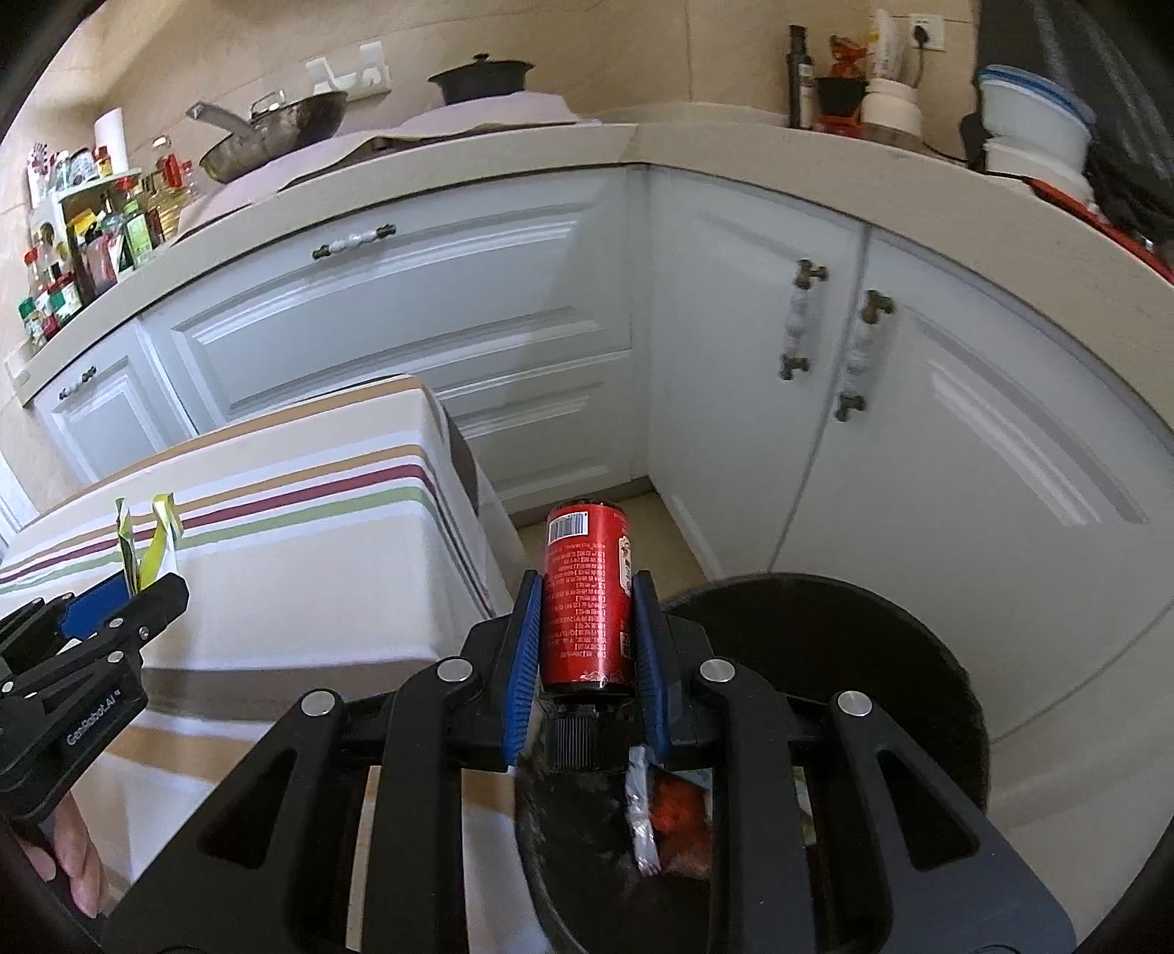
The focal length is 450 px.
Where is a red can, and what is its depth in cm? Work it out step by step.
Location: (588, 551)
Endpoints: (543, 598), (630, 596)
Apparent size = √((630 − 543)² + (598 − 596)²) = 87 px
True size ≈ 2.1 cm
Depth = focal length × true size / apparent size = 450 × 2.1 / 87 = 10.9 cm
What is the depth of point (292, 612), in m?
0.179
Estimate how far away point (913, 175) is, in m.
0.178
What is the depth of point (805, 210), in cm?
31.3
